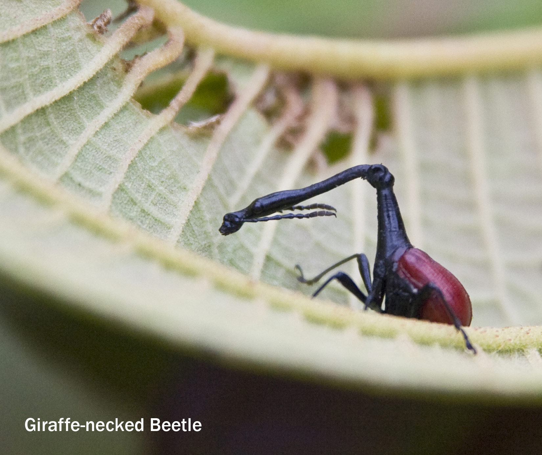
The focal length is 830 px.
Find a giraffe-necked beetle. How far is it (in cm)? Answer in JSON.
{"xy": [390, 260], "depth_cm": 5.5}
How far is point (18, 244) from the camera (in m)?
0.034
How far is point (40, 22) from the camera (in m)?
0.047
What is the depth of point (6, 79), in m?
0.045
